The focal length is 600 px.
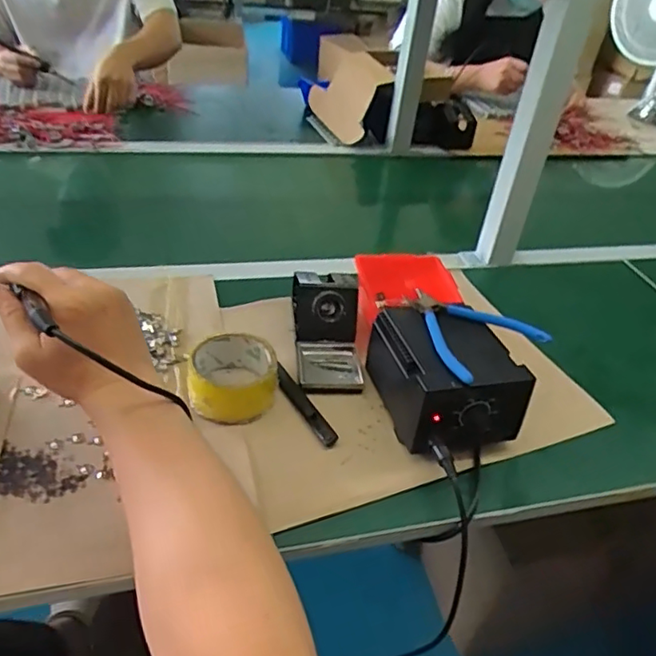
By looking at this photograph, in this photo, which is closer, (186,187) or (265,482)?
(265,482)

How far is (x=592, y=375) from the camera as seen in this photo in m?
0.752

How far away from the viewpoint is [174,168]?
1.105 metres

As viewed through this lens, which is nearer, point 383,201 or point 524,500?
point 524,500

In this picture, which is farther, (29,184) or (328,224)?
(328,224)

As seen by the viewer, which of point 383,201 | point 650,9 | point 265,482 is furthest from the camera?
point 650,9

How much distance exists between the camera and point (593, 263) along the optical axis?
936 mm

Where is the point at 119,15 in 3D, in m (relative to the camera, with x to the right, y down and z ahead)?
(-0.493, -0.738, 1.413)

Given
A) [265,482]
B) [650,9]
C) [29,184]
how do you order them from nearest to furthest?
1. [265,482]
2. [29,184]
3. [650,9]

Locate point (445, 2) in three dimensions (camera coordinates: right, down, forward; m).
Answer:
(0.284, -0.785, 1.442)

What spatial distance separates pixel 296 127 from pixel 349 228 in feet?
0.877

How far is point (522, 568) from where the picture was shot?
1.074 m

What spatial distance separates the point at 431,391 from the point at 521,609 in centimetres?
79.1

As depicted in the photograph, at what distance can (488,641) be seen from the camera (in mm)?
1117

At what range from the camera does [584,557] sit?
107.3cm

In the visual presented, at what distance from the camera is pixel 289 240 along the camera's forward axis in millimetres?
1326

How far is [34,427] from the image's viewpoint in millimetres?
550

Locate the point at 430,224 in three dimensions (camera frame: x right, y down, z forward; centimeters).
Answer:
(25.2, -25.6, 146.7)

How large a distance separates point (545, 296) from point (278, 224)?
0.608 m

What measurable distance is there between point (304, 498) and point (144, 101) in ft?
3.420

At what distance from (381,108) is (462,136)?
193mm

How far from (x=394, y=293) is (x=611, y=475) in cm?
34.1

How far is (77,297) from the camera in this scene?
1.450 ft
